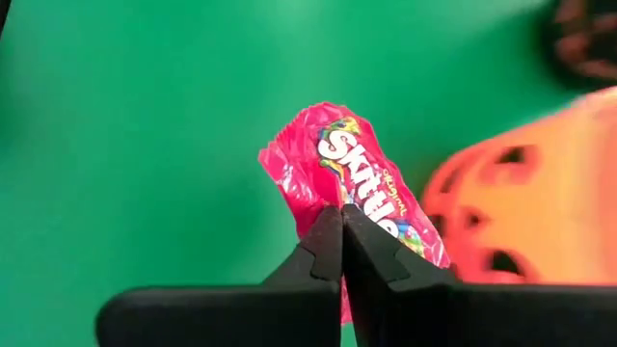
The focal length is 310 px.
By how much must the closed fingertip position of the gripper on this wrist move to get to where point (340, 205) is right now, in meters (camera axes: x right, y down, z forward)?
(0.002, -0.007, 0.007)

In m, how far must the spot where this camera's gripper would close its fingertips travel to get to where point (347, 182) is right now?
0.02

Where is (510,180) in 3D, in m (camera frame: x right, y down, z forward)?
(0.121, 0.004, 0.186)

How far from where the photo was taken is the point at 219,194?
0.720 ft

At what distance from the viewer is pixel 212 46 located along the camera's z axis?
0.767ft

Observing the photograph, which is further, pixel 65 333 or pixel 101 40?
pixel 101 40

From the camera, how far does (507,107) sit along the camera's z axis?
33.8 centimetres

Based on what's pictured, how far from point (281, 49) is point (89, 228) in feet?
0.61

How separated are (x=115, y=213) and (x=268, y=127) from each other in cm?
11.8

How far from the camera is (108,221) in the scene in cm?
19.4

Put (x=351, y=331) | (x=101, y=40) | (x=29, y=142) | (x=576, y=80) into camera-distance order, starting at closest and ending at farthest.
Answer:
(x=29, y=142)
(x=101, y=40)
(x=351, y=331)
(x=576, y=80)

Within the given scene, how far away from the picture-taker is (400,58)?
29.5 centimetres

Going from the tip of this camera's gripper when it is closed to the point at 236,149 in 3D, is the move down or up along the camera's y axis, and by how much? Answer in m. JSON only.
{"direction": "up", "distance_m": 0.036}

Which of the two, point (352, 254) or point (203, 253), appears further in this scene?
point (203, 253)

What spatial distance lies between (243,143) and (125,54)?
99 mm

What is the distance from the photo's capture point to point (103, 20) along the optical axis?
0.21 m

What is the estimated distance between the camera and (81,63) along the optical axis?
0.20 meters

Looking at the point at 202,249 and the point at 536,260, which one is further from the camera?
the point at 202,249

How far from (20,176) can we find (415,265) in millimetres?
225

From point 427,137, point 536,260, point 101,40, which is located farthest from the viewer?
point 427,137

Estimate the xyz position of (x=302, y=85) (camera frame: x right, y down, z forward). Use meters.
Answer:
(-0.004, -0.072, 0.255)

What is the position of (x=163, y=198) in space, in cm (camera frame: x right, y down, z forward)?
(-9.5, 1.6, 20.7)

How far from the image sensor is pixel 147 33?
21.9cm

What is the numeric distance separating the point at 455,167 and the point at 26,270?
0.958 ft

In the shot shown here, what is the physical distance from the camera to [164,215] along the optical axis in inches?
8.10

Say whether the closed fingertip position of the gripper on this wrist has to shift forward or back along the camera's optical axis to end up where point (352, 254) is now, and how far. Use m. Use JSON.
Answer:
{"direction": "back", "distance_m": 0.026}

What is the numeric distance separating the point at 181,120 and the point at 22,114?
9.0cm
